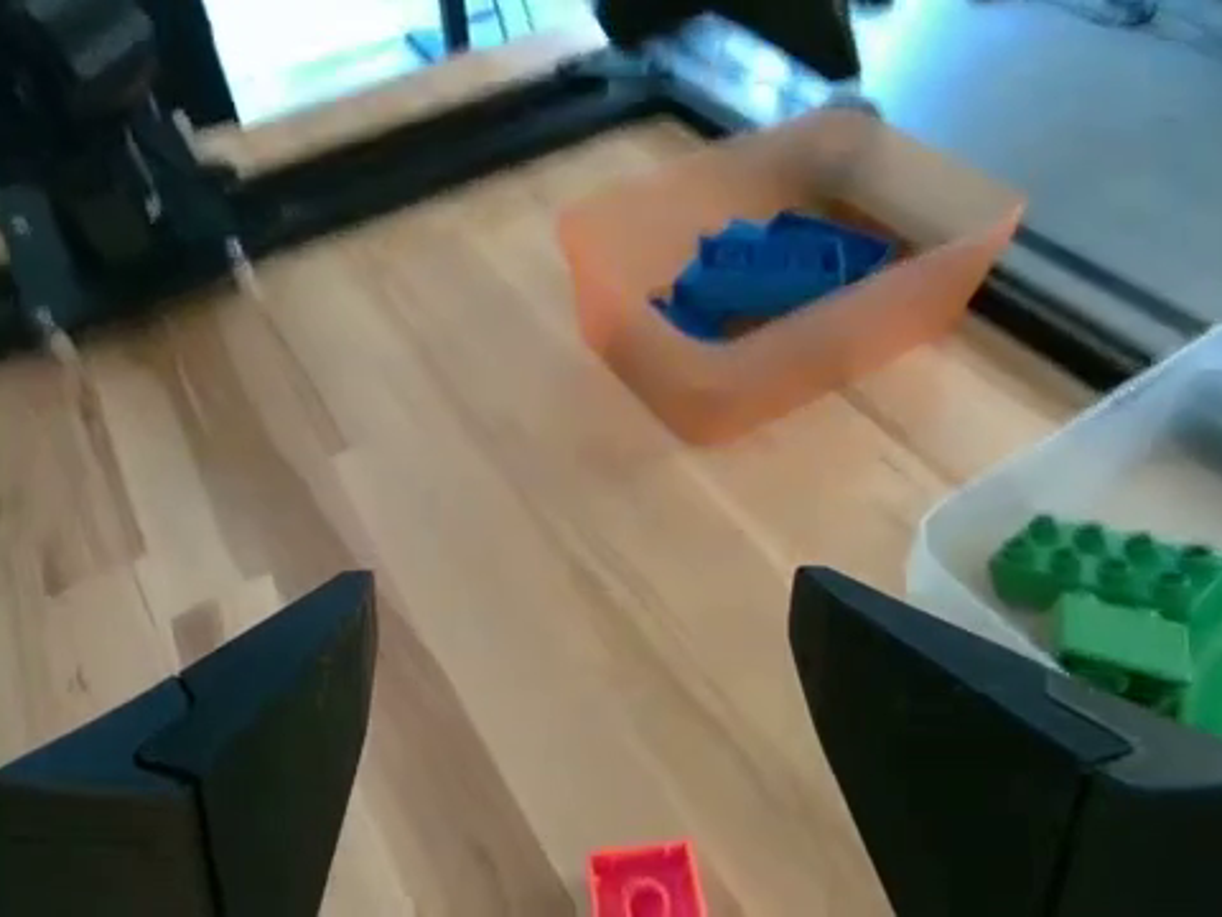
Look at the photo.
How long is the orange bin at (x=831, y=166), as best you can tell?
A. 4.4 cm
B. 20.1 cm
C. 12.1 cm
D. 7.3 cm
B.

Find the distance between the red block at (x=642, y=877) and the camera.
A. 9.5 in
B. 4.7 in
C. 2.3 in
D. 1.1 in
A.

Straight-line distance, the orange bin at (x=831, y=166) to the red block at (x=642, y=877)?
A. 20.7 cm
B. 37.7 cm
B.

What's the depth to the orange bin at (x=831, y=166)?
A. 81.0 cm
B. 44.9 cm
B.

